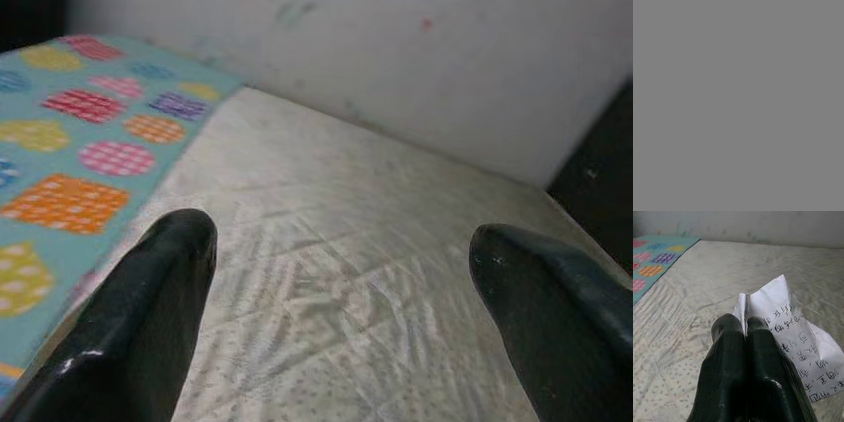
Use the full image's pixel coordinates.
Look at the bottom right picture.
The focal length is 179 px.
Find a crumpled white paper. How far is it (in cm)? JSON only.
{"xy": [792, 342], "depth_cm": 10.2}
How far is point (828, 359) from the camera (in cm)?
9.5
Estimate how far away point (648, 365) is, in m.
0.488
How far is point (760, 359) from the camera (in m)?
0.064
